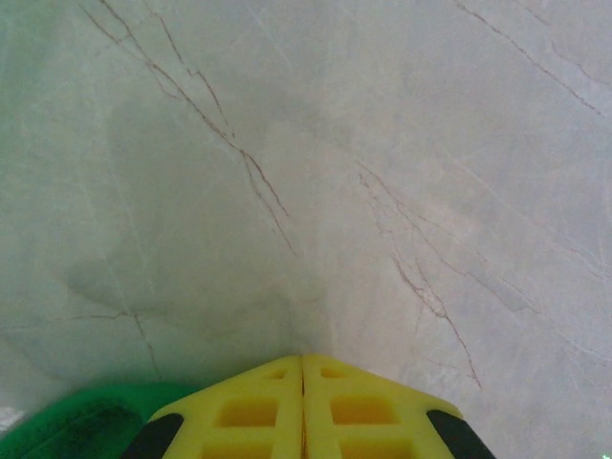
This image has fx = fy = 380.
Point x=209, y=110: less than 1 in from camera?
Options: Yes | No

No

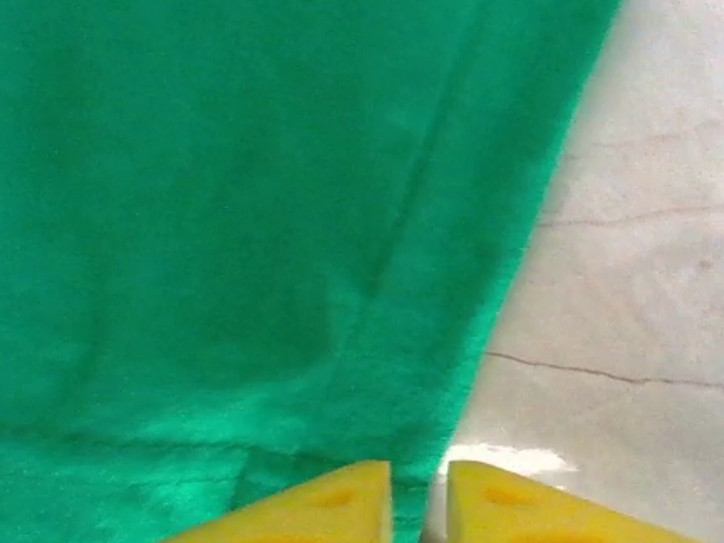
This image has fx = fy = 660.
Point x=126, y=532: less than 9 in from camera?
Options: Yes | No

Yes

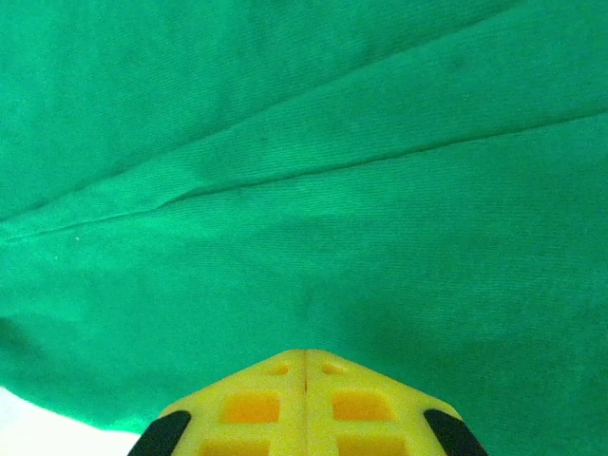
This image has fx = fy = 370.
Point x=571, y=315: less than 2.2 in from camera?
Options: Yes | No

No

